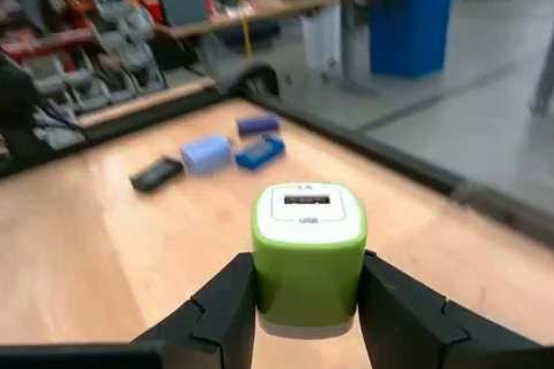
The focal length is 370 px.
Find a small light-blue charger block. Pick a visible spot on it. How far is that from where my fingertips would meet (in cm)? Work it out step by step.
Where the fingertips would meet: pixel (304, 267), depth: about 10.9 cm
Small light-blue charger block: pixel (204, 152), depth: about 45.7 cm
Ahead = object depth - fingertip depth = 45.7 - 10.9 = 34.8 cm
Right of the fingertips: about -8.9 cm
Down from the fingertips: about -8.1 cm
Distance = sqrt(ahead^2 + right^2 + down^2) = sqrt(34.8^2 + (-8.9)^2 + (-8.1)^2) = 36.8 cm
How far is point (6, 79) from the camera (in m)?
0.491
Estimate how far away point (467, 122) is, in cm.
219.6
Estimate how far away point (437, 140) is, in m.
2.073
